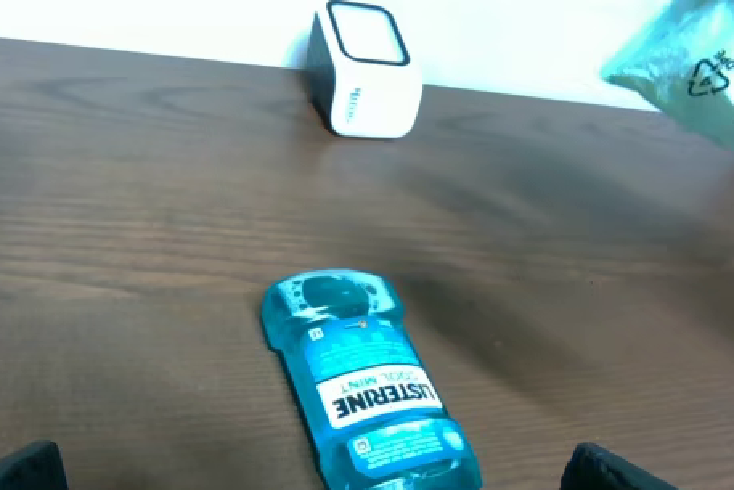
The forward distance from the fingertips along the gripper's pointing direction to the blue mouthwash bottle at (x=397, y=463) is 88 millimetres.
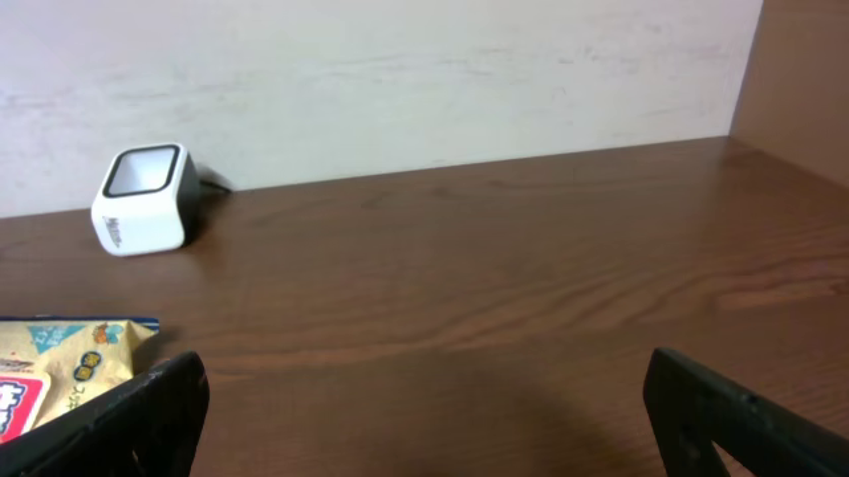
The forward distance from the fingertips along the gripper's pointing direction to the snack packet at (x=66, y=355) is 150 millimetres.
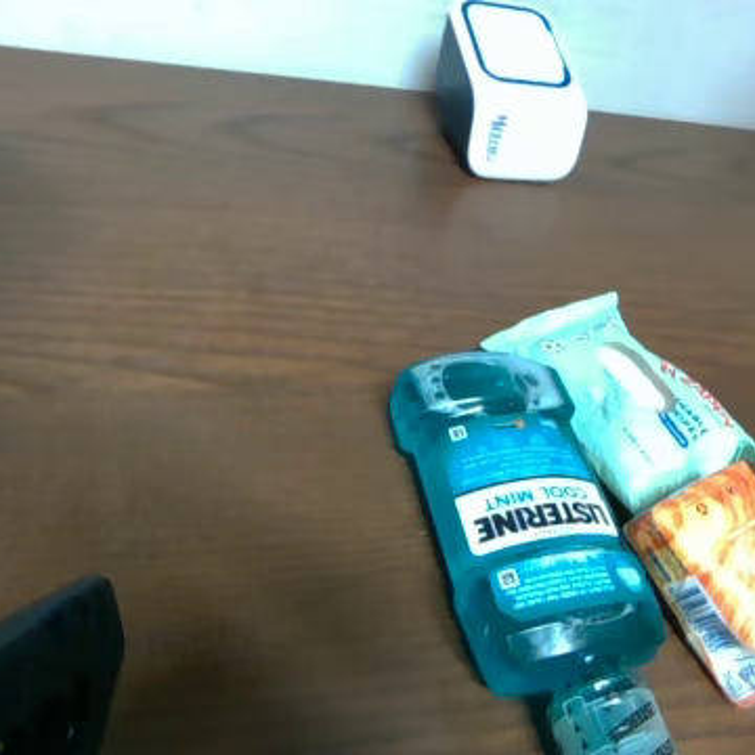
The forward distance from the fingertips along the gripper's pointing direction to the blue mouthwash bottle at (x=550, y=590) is 92 millimetres.
